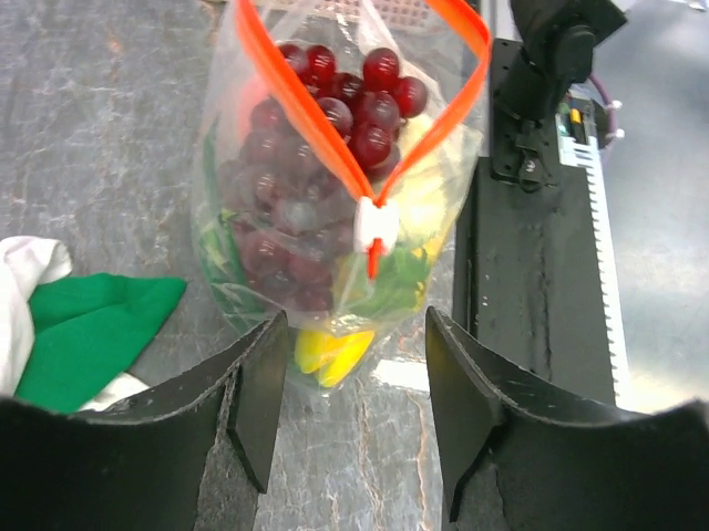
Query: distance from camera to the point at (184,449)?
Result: 61 mm.
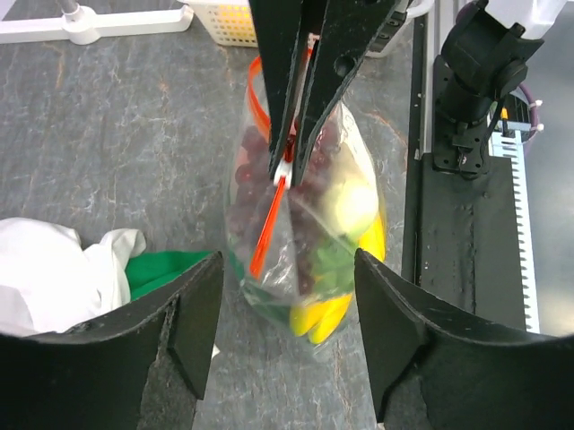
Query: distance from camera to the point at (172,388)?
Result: 86 mm.
